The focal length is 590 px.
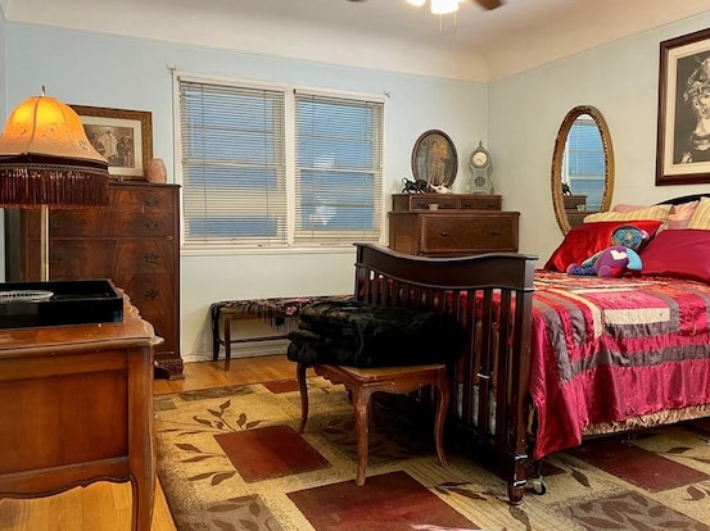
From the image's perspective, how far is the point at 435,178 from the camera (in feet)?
18.4

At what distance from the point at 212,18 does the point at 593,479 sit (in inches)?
164

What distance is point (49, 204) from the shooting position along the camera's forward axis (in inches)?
94.3

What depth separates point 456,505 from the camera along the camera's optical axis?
230cm

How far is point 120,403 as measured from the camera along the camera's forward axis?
1.50 metres

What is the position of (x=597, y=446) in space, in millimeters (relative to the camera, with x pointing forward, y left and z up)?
(2918, -1204, -901)

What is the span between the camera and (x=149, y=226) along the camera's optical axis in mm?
4101

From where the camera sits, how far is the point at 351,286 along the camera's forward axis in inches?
211

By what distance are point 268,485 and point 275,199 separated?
2958 mm

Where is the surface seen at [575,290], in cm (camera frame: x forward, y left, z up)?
(278, -105, -12)

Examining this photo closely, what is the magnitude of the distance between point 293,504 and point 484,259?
1.24 meters

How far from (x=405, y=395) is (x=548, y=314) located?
41.1 inches

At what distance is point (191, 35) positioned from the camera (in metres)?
4.64

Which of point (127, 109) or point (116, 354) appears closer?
point (116, 354)

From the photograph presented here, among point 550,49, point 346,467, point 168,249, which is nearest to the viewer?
point 346,467

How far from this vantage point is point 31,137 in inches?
87.4

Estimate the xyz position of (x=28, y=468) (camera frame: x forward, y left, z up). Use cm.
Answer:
(144, 78, -48)

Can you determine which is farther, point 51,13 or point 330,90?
point 330,90

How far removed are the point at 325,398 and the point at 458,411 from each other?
124cm

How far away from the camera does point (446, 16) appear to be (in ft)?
15.4

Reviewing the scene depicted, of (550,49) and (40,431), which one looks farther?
(550,49)

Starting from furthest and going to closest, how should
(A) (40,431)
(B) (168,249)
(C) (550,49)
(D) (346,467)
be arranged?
(C) (550,49), (B) (168,249), (D) (346,467), (A) (40,431)

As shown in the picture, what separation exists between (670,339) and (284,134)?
3438mm
